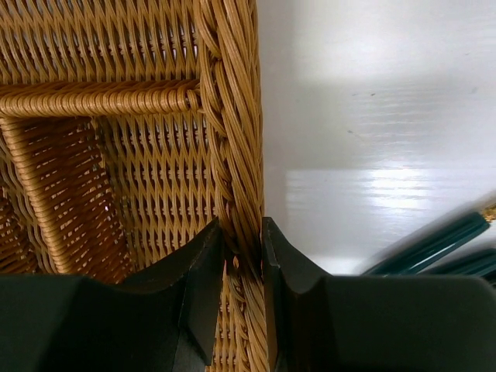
Query: Relative to my gripper, is the wicker tray @ (150, 93) on the left or the right? Tell me briefly.
Result: I'd say left.
Query: Estimate the distance from the camera to the wicker tray @ (150, 93). Tell me briefly.
Result: Looks like 126 mm.
